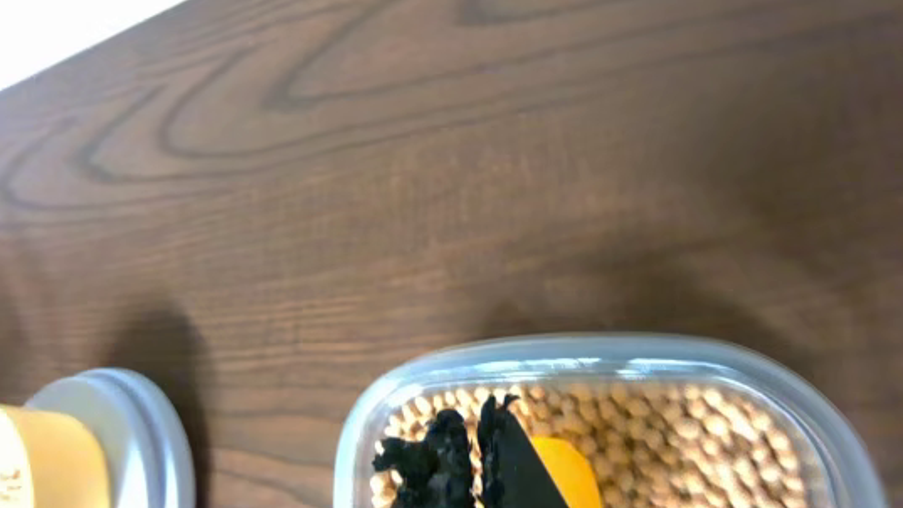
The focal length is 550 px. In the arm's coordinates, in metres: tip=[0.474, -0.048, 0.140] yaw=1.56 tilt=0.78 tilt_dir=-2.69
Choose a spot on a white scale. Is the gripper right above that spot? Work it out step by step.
White scale: pixel (106, 396)
Spot straight below the gripper: (586, 437)
Offset right in the picture ≈ -0.273 m
Offset up in the picture ≈ 0.015 m
Picture right, in the arm's axes = (cos(yaw), sin(yaw)) = (cos(1.56), sin(1.56)) = (0.011, 1.000)
Picture up, in the arm's axes = (-sin(yaw), cos(yaw)) = (-1.000, 0.011)
Move = offset right * picture right + offset up * picture up = -0.273 * (0.011, 1.000) + 0.015 * (-1.000, 0.011) = (-0.018, -0.273) m
Goal = tip + move = (0.474, -0.048) + (-0.018, -0.273) = (0.456, -0.321) m
Distance to move = sqrt((-0.018)^2 + (-0.273)^2) = 0.274 m
Lined up (within 0.02 m)? 0.274 >= 0.02, so no
